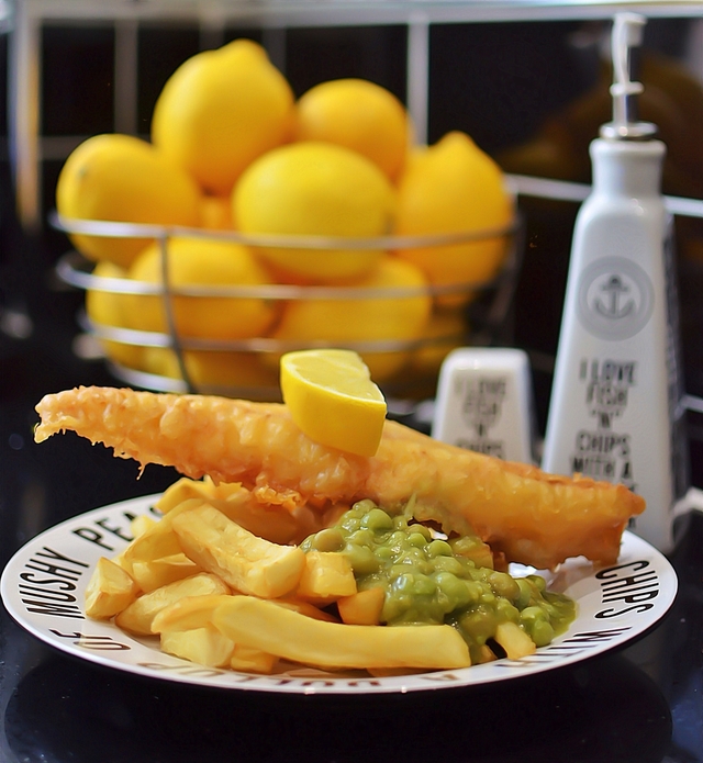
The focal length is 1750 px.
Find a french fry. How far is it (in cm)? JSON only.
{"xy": [338, 638], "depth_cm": 60.1}
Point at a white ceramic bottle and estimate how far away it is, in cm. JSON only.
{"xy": [621, 321], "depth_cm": 78.0}
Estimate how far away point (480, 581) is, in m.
0.635
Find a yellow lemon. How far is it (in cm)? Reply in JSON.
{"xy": [454, 209], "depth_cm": 94.3}
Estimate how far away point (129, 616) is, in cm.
63.7
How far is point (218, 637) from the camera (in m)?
0.609
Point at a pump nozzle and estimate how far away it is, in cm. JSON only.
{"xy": [623, 81], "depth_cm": 77.4}
